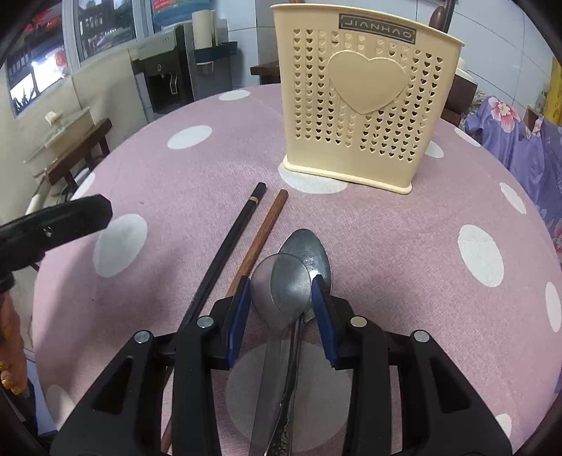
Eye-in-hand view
the depth at the surface at (417, 68)? Answer in a sentence.
The distance between the lens and the surface at (417, 68) is 9.6 cm.
farther from camera: the surface at (205, 205) or the surface at (182, 83)? Answer in a sentence.
Given the surface at (205, 205) and the surface at (182, 83), the farther one from the lens is the surface at (182, 83).
Tell me: the surface at (113, 251) or the surface at (164, 135), which is nearer the camera? Answer in a sentence.
Weighing the surface at (113, 251) against the surface at (164, 135) for camera distance, the nearer is the surface at (113, 251).
Distance of the surface at (277, 351) from camera < 6 cm?
no
How far off is the surface at (385, 282) from whoever took this picture? Answer in a sentence.
From where the picture was taken, the surface at (385, 282) is about 13.0 cm away.
So how far is the surface at (385, 282) from the surface at (164, 135)? Answer in a sentence.
As the crow flies, the surface at (385, 282) to the surface at (164, 135) is 35.4 cm.
